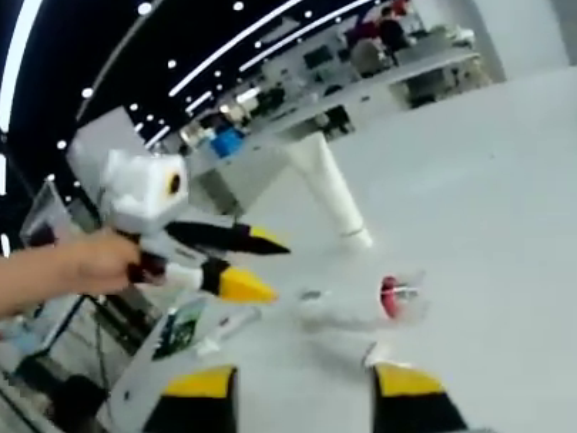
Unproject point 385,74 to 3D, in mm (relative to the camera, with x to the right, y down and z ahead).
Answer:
(939, -1430, 2624)

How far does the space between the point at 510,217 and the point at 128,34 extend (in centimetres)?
370.7

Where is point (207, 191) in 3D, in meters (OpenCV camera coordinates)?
(-1.098, -0.344, 3.928)

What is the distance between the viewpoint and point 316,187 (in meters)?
0.407

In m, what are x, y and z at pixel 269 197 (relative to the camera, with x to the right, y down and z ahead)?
(-0.058, -0.061, 0.937)

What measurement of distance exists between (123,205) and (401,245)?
34.4 cm

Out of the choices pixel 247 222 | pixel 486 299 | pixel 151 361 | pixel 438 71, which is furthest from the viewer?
pixel 438 71

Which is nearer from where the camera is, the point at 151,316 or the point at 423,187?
the point at 423,187

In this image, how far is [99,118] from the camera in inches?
155.23

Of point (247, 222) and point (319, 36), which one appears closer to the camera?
point (247, 222)

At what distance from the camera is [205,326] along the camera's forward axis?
19.08 inches

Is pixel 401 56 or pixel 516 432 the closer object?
pixel 516 432

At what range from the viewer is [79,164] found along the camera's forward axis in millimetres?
4014

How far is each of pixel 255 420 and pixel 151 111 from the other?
19.793ft

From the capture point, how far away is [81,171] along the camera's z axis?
13.359 ft

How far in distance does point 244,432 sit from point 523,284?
1.081ft

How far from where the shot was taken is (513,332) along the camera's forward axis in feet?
0.630

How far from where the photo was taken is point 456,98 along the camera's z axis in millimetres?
842

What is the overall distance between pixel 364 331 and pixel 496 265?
16.6cm

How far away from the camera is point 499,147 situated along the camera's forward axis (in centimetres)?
45.4

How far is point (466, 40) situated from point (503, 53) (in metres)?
2.502

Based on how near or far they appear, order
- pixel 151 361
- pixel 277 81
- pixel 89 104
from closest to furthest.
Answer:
pixel 151 361 → pixel 89 104 → pixel 277 81

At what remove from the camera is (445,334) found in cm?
23.9
